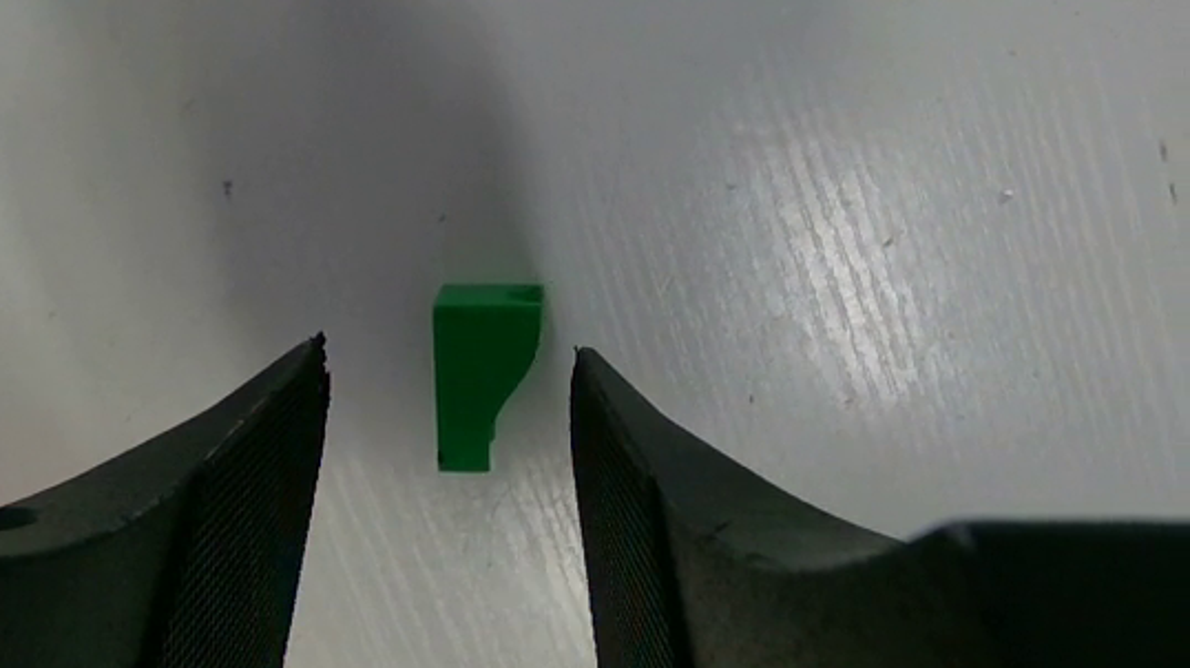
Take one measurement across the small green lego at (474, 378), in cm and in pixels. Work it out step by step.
Actual size ≈ 1.6 cm
Edge pixels: (434, 378), (523, 378)
Apparent size = 523 - 434 = 89 px
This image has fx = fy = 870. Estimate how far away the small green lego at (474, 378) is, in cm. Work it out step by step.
Depth = focal length * actual size / apparent size = 870 * 1.6 / 89 = 15.6 cm
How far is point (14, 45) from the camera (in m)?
0.163
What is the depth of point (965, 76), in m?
0.150
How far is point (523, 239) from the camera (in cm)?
16.3
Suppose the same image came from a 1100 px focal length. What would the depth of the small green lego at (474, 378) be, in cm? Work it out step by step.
Depth = focal length * actual size / apparent size = 1100 * 1.6 / 89 = 19.8 cm
